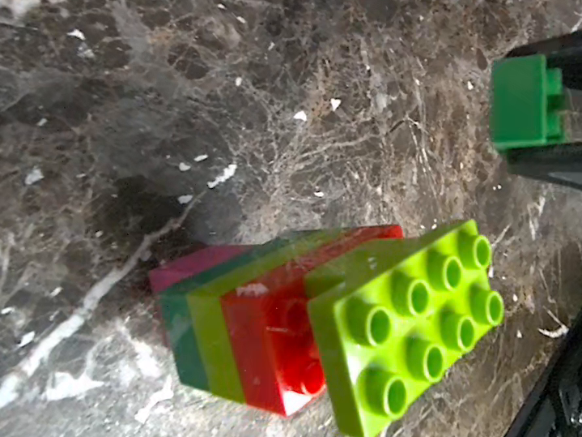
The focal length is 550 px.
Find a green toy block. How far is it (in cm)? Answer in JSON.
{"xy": [526, 87], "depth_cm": 19.9}
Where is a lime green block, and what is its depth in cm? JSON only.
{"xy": [208, 323], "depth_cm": 16.2}
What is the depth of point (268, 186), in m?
0.269
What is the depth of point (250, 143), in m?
0.264
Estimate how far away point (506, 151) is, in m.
0.203
